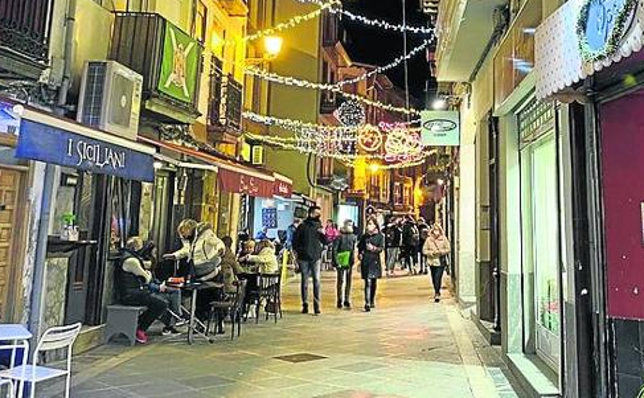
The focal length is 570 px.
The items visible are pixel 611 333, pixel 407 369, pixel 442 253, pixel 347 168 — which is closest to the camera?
pixel 611 333

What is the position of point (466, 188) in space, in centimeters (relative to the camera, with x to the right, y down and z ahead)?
(345, -25, 1357)

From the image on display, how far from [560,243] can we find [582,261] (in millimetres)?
982

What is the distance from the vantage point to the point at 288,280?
19.7m

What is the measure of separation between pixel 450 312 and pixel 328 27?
2162cm

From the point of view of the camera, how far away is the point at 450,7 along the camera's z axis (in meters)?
9.64

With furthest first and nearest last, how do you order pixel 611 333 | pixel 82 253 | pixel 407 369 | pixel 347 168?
pixel 347 168, pixel 82 253, pixel 407 369, pixel 611 333

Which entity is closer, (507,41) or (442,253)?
(507,41)

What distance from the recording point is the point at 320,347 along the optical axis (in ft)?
28.6

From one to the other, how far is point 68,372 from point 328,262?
20831mm

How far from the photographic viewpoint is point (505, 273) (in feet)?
24.9

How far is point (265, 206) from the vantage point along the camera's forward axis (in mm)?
21576

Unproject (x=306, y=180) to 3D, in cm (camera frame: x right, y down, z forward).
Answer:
(-77, -89, 2779)

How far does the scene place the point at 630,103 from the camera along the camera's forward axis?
13.4ft

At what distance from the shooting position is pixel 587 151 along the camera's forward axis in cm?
432

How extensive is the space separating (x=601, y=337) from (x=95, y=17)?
8.49 meters

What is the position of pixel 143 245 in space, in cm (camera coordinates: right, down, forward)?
(-330, 86, 1062)

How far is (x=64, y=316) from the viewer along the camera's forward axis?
846 cm

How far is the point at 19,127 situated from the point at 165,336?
16.6ft

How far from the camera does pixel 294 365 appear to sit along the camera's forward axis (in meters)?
7.49

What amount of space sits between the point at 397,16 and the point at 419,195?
130ft

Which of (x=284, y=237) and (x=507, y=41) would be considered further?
(x=284, y=237)

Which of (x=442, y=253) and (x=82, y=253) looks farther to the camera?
(x=442, y=253)
